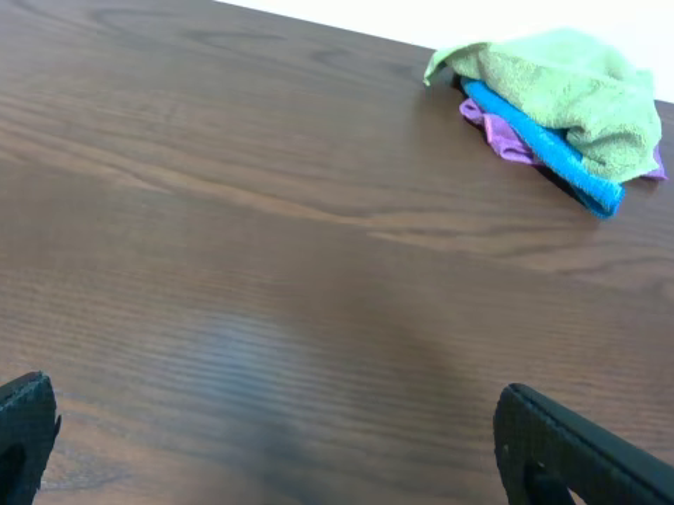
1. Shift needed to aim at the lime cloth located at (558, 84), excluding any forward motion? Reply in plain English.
The move is 245 millimeters right and 40 millimeters up.
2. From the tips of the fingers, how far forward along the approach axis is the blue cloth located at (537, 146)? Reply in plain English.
326 millimeters.
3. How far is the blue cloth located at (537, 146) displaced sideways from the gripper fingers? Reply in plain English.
228 millimeters right, roughly.
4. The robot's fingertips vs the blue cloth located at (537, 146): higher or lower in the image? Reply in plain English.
In the image, the robot's fingertips appear lower than the blue cloth located at (537, 146).
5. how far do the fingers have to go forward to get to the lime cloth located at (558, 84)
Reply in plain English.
345 millimeters ahead.
